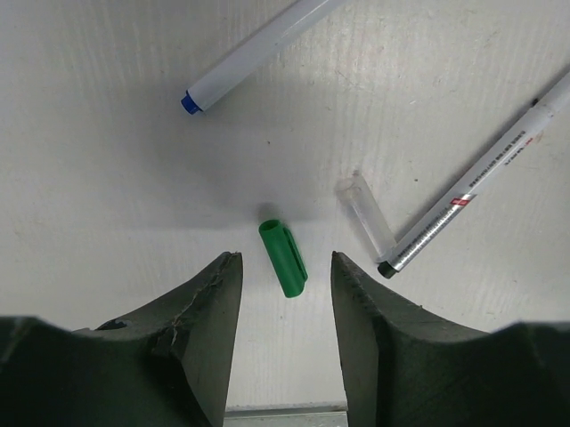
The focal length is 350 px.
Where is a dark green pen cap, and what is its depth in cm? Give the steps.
Location: (278, 239)
Edge pixels: (270, 219), (300, 294)
Size in the image = sqrt((300 - 270)^2 + (294 - 219)^2) = 81 px
True size: about 4.1 cm
Distance from the camera = focal length * true size / size in the image = 350 * 4.1 / 81 = 17.7 cm
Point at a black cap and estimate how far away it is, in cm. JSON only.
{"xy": [386, 270], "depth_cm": 17.7}
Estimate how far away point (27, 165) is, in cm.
14.7
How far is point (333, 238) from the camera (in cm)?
17.6
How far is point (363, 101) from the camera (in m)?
0.14
